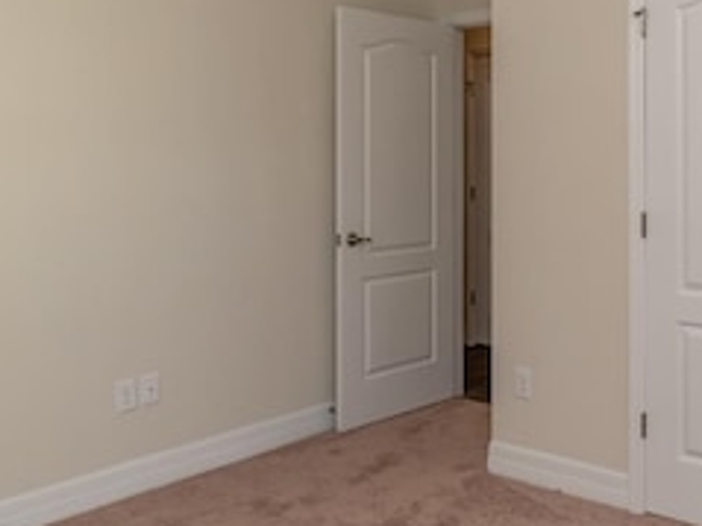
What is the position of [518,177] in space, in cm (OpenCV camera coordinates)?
(70, -35, 351)

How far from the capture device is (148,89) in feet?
12.2

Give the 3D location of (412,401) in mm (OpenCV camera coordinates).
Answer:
(353, 700, 4686)

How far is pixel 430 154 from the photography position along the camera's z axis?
4.61 meters

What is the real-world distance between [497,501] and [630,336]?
815 mm

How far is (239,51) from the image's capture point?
3979 millimetres

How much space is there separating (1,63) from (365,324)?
1991 mm

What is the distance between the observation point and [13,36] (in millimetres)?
3358

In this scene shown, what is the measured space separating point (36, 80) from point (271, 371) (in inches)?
64.4

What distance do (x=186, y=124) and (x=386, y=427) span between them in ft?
5.71

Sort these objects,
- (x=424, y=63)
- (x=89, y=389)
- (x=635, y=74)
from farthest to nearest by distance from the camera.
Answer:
(x=424, y=63)
(x=89, y=389)
(x=635, y=74)

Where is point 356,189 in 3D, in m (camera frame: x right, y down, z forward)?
(0.05, -0.37, 4.31)

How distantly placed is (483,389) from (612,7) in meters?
2.57

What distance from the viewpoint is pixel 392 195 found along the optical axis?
4.46 metres

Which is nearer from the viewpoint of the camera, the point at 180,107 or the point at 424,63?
the point at 180,107

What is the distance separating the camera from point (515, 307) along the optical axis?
3.59 meters

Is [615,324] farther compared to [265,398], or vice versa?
[265,398]

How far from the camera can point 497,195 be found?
11.8ft

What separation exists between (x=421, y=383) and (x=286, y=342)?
0.83m

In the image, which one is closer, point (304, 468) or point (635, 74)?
point (635, 74)

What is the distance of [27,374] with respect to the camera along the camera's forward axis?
3.54 m

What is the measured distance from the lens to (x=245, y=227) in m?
4.10

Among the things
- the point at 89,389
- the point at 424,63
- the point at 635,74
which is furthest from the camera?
the point at 424,63
